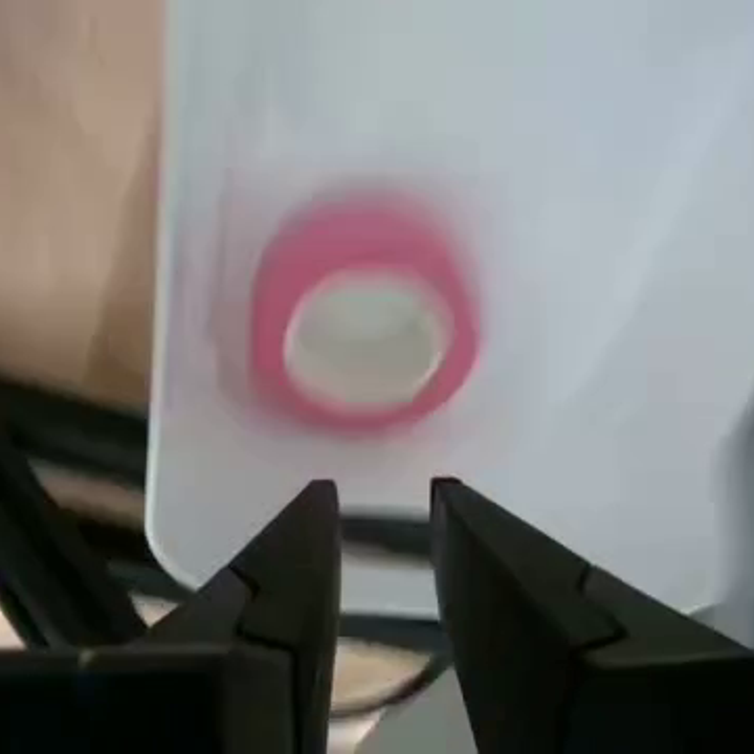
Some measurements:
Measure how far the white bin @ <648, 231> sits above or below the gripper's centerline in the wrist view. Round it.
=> Just 3 centimetres up.
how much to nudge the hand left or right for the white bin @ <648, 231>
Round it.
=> From here, 9 centimetres right.
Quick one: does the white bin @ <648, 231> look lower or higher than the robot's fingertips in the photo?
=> In the photo, the white bin @ <648, 231> appears higher than the robot's fingertips.
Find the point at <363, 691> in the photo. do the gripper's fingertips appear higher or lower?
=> The gripper's fingertips are higher in the photo.
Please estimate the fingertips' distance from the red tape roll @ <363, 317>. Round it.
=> Close to 11 centimetres.
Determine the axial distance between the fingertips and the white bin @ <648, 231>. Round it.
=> 11 centimetres more.
